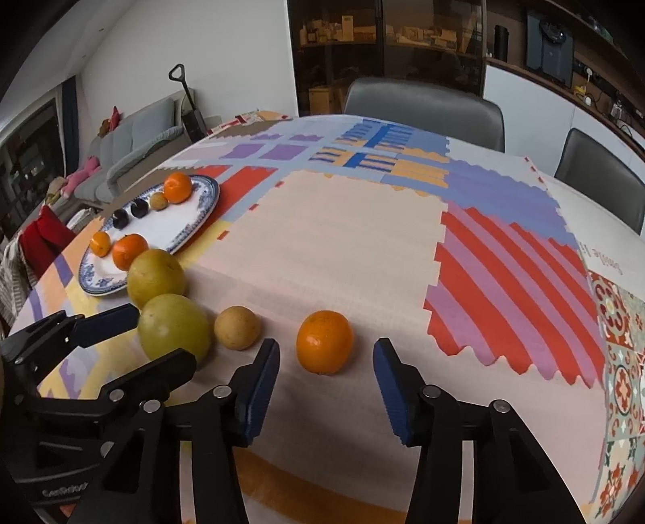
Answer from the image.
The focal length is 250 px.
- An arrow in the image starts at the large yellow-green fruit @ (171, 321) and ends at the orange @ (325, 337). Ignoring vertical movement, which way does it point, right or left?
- right
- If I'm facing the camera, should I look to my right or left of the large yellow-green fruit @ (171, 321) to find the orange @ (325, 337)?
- left
